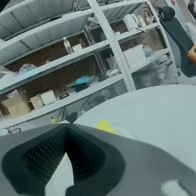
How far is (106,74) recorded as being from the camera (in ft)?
4.014

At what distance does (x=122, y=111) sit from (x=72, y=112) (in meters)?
1.199

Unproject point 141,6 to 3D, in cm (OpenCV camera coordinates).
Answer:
(99.2, -167.9, 151.5)

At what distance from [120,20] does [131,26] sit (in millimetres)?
638

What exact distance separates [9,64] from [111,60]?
1637 millimetres

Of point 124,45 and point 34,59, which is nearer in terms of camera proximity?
point 34,59

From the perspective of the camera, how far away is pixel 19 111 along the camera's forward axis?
2.934 ft

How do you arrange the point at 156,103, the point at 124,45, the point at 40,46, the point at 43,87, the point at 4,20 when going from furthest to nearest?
1. the point at 124,45
2. the point at 43,87
3. the point at 40,46
4. the point at 4,20
5. the point at 156,103

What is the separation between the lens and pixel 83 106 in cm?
145.2

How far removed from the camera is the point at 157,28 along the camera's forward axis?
1.875 meters

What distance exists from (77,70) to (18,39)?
38.77 inches

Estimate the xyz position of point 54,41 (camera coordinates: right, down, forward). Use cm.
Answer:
(-63.2, -84.7, 125.8)

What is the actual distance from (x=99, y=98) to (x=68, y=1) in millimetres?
1500

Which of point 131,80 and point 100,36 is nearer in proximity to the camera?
point 131,80

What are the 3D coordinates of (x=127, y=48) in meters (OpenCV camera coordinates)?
(0.584, -0.873, 1.747)

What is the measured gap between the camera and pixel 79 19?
953 millimetres

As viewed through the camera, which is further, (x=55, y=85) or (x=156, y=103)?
(x=55, y=85)

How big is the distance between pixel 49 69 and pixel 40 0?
0.944 metres

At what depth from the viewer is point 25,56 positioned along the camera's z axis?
1213mm

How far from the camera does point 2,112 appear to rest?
1.240 m

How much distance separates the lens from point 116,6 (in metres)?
0.955

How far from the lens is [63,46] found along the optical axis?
1.387m

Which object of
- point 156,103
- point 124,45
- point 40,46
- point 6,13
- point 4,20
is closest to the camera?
point 156,103
